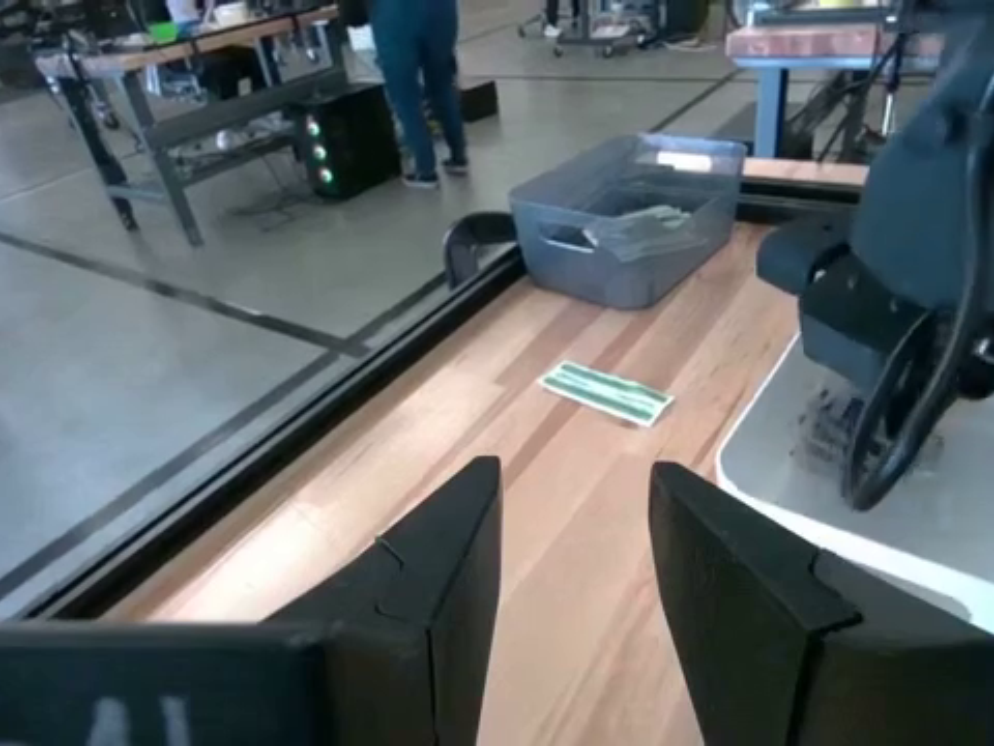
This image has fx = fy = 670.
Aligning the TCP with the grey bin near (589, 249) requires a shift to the right.
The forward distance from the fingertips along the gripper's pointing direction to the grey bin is 43.3 cm.
